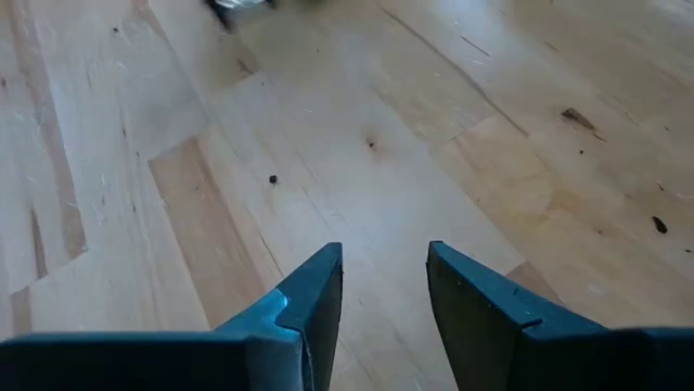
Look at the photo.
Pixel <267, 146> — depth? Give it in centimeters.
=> About 19.5 centimeters
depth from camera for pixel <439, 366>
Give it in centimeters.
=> About 13.6 centimeters
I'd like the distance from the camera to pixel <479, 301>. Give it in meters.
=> About 0.070 meters
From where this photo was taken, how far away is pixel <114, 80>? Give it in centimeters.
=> About 23.9 centimeters
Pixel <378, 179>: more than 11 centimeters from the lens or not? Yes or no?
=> Yes
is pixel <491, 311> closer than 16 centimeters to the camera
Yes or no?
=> Yes
